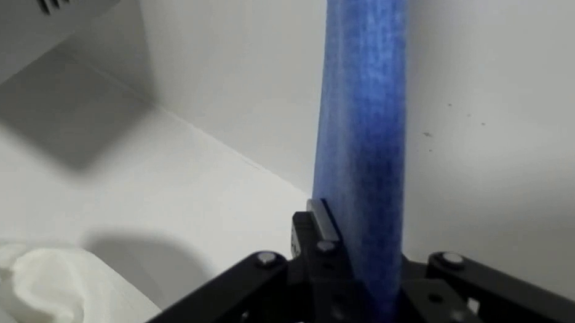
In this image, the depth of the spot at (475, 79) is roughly 30.6 cm.
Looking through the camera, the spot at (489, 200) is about 37.4 cm away.
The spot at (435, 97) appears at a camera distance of 33.3 cm.
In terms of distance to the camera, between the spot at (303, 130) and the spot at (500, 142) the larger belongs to the spot at (303, 130).
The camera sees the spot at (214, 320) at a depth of 9.5 cm.
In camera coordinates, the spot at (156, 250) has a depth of 46.8 cm.
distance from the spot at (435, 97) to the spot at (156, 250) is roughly 31.3 cm
